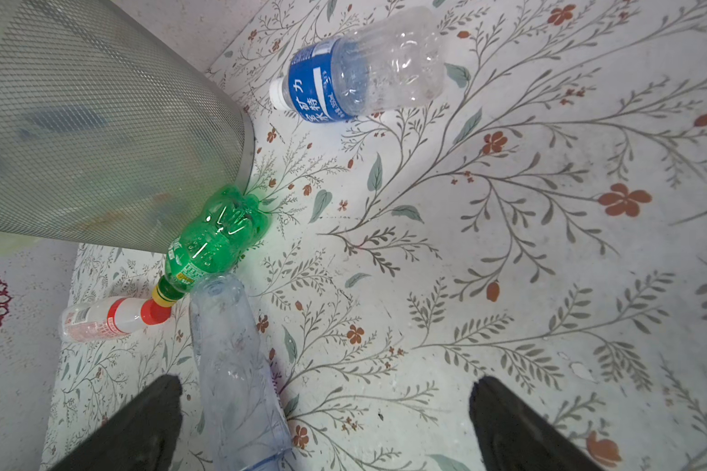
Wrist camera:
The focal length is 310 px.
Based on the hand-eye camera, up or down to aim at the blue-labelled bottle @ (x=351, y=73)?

up

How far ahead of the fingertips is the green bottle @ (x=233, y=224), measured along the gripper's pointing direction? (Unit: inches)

8.0 in

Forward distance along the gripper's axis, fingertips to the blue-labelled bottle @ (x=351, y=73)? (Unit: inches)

7.9 in

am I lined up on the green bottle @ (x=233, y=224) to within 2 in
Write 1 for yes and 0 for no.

0

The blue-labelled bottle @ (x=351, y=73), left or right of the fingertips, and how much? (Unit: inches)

right 0.6 in

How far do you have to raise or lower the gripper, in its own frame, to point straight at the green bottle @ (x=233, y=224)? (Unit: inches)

down 1.9 in

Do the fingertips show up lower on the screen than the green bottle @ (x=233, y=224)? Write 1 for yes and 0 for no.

1

